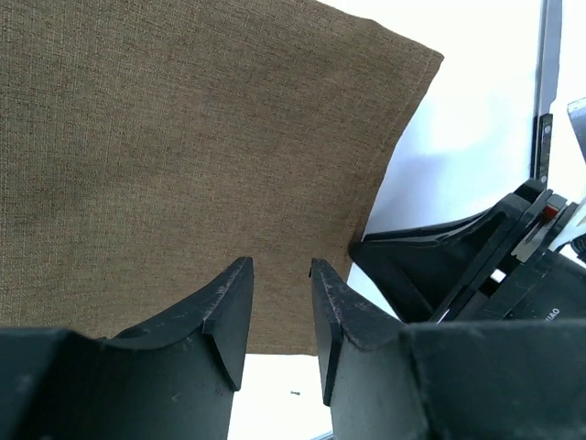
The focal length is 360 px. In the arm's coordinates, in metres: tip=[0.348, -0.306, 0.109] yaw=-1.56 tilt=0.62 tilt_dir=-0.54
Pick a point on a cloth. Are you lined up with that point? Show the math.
Cloth: at (181, 137)
Going straight down, the gripper lands at: (235, 201)
Error right in the image ≈ -0.030 m
Error up in the image ≈ 0.041 m
Image right, in the arm's axes = (cos(yaw), sin(yaw)) = (cos(-1.56), sin(-1.56)) = (0.011, -1.000)
Image up, in the arm's axes = (-sin(yaw), cos(yaw)) = (1.000, 0.011)
Move = error right × image right + error up × image up = -0.030 × (0.011, -1.000) + 0.041 × (1.000, 0.011) = (0.041, 0.030) m
New position = tip + move = (0.348, -0.306) + (0.041, 0.030) = (0.389, -0.276) m
Distance to move = √(0.041² + 0.030²) = 0.051 m
Lined up (within 0.02 m)? 0.051 ≥ 0.02, so no
